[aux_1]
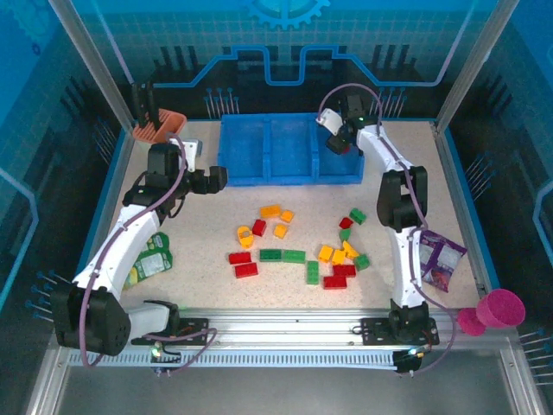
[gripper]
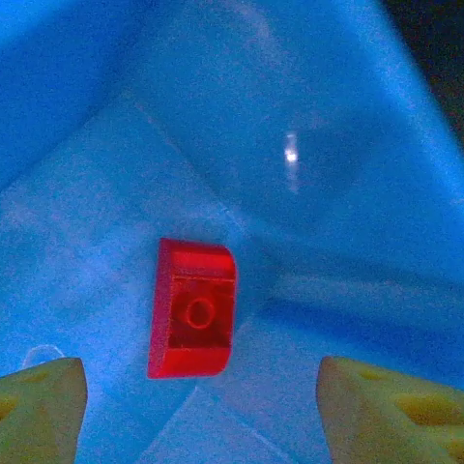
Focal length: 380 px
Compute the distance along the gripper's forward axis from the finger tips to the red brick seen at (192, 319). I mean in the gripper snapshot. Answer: about 2.3 in
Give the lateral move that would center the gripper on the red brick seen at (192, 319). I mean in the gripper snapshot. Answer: 0.1 in to the left
